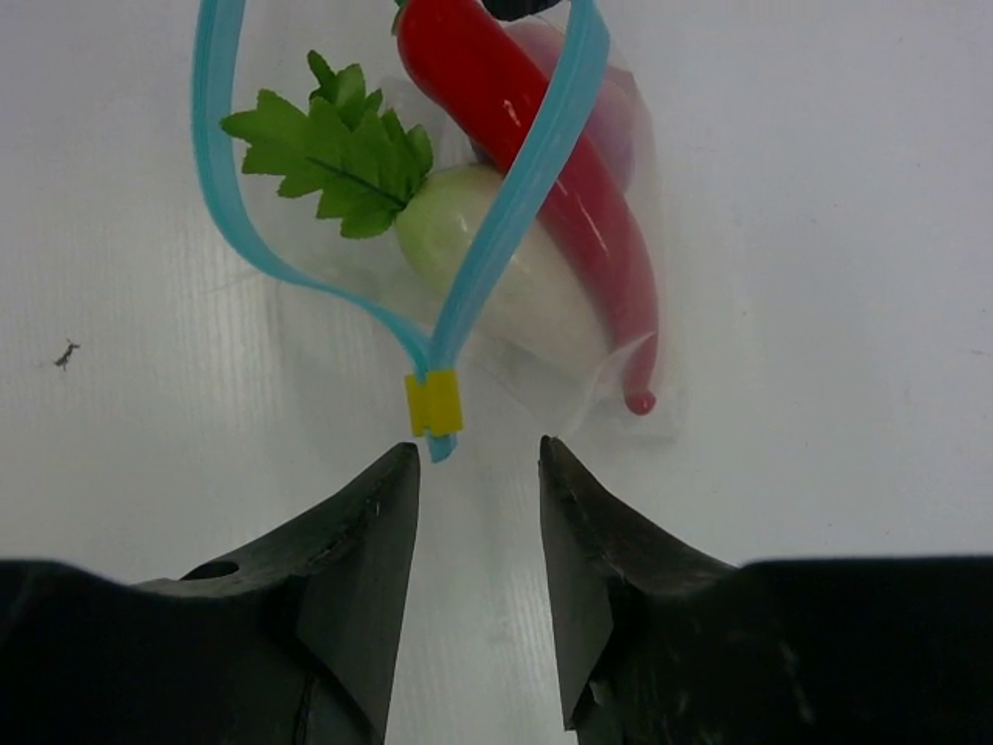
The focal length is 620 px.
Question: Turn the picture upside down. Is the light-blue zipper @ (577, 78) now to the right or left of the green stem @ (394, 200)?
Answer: left

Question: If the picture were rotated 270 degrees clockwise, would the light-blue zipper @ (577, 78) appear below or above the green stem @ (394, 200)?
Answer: above

